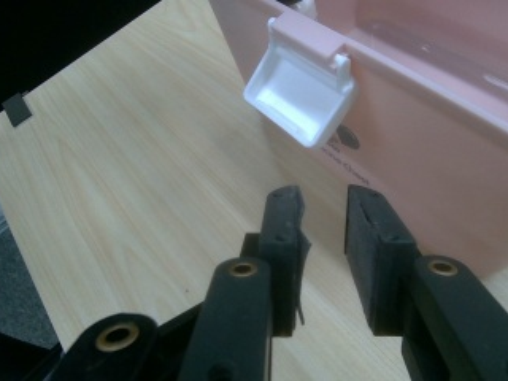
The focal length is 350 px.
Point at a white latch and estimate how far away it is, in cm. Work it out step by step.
Position in the image: (300, 88)
Edges: (279, 124), (327, 29)
Span in the image = sqrt((327 - 279)^2 + (124 - 29)^2) = 106 px
Actual span: about 4.0 cm
Depth = focal length * actual span / span in the image = 350 * 4.0 / 106 = 13.2 cm
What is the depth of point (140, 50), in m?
0.357
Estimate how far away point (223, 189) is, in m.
0.258
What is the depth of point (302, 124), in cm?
14.0
